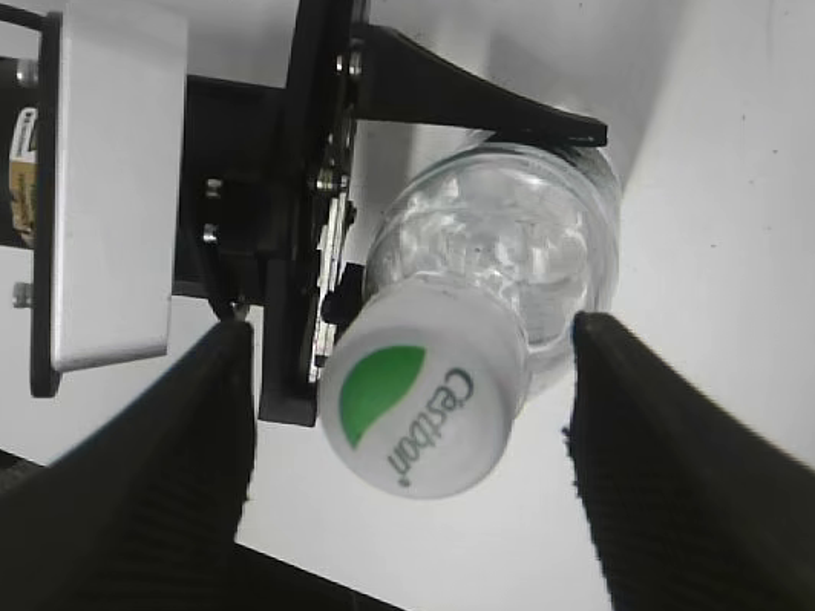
Question: how far from the small ridged cap near (x=422, y=408) are the gripper tips right now
Use inches.
Answer: Approx. 0.3 in.

